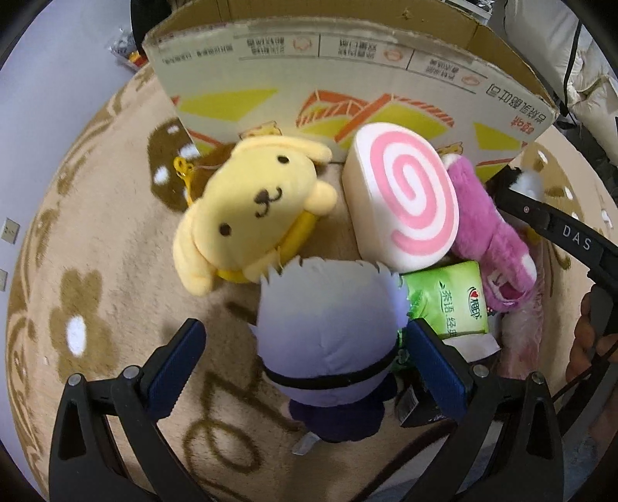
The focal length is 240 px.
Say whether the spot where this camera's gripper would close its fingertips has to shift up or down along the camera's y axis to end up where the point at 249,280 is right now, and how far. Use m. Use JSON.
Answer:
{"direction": "up", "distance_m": 0.020}

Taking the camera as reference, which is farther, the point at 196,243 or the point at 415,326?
the point at 196,243

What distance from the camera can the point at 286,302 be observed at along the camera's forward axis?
0.092 meters

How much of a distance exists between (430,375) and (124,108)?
37.9 centimetres

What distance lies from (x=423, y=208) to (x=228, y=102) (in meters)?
0.115

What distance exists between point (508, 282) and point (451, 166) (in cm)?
7.8

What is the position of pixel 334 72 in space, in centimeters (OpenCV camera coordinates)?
(1.3, -8.3, 8.6)

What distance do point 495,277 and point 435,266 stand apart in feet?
0.139

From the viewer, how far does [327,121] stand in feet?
0.402

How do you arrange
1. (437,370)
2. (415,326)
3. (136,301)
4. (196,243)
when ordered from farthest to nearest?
(136,301) → (196,243) → (415,326) → (437,370)

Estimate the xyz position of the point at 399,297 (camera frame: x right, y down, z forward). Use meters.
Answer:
(0.041, 0.020, 0.098)

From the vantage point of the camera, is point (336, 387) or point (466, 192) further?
point (466, 192)

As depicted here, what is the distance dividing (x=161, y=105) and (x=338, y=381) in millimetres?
289

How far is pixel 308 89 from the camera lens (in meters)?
0.098

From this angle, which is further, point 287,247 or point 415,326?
point 287,247

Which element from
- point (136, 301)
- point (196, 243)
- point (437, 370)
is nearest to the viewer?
point (437, 370)

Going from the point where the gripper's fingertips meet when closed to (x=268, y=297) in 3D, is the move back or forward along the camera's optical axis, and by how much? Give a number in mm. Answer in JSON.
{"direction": "back", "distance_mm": 34}

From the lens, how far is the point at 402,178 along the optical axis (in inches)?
4.16

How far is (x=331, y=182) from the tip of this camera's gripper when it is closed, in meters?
0.093

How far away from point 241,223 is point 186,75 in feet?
0.272

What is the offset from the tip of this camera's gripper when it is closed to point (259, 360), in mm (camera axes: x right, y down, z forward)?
(-27, 31, 1)

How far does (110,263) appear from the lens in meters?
0.144

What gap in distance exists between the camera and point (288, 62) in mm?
81

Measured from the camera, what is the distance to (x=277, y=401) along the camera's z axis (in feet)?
0.405

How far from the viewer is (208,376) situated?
126 millimetres

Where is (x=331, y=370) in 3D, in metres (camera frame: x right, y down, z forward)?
(0.010, 0.045, 0.083)

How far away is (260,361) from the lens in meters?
0.131
